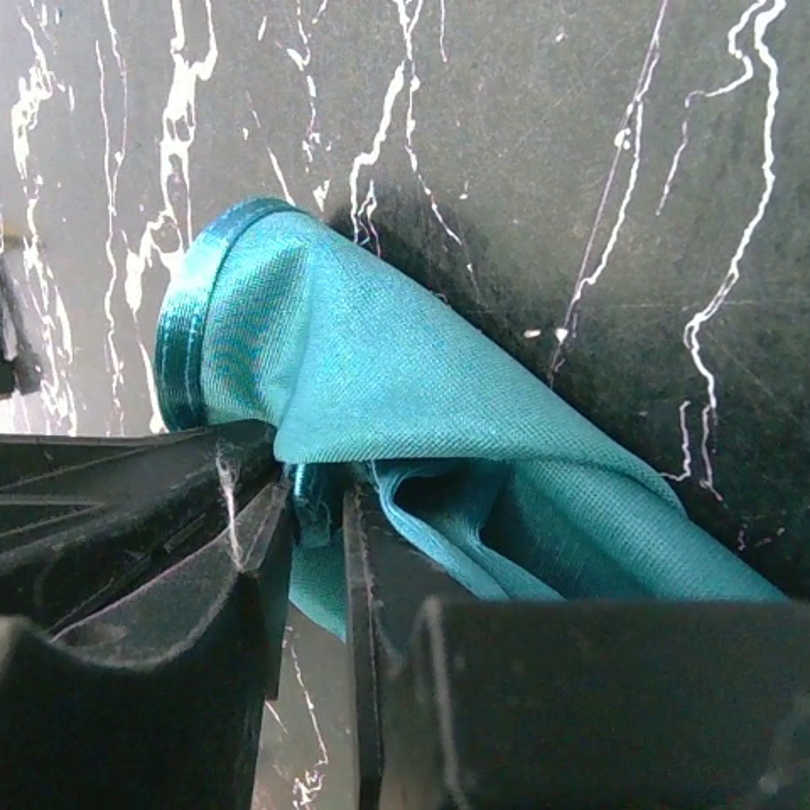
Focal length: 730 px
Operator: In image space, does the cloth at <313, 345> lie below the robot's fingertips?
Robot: No
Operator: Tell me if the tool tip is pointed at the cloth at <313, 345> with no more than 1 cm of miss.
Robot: No
